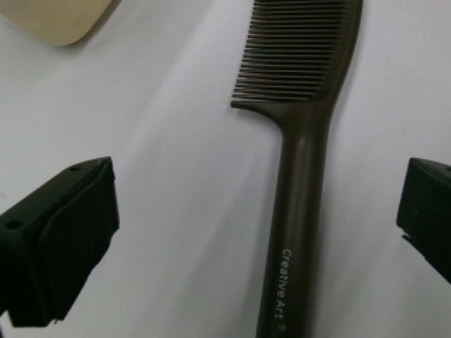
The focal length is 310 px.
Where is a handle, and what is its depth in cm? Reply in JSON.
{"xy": [293, 238], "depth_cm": 12.0}
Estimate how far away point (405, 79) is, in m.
0.14
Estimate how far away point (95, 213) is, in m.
0.08
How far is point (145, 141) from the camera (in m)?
0.15
